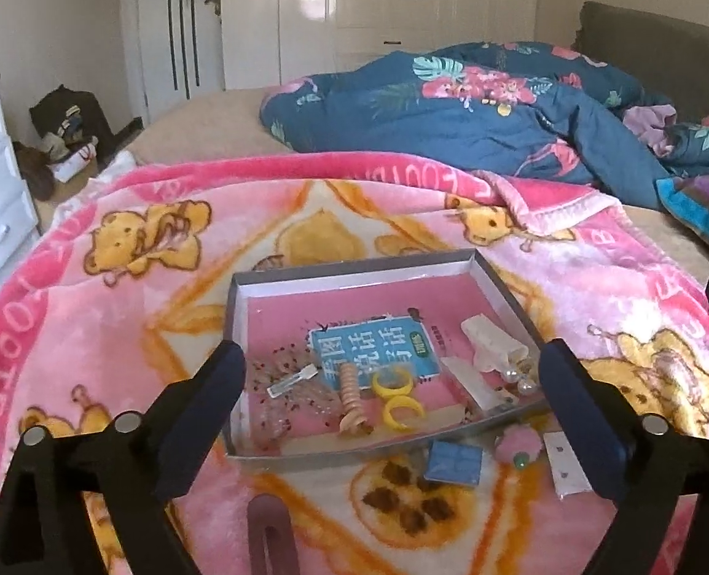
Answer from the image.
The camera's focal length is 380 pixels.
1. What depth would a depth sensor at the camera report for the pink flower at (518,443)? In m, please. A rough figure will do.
0.27 metres.
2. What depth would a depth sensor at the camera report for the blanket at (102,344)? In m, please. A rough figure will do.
0.37 metres.
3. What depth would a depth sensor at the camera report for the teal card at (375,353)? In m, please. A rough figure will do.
0.38 metres.
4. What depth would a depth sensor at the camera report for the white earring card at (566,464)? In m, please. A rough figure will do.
0.26 metres.
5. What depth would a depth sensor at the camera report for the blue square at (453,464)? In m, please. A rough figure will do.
0.27 metres.
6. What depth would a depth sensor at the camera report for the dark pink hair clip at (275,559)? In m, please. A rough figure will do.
0.21 metres.
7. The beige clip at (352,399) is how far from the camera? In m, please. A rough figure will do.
0.32 metres.
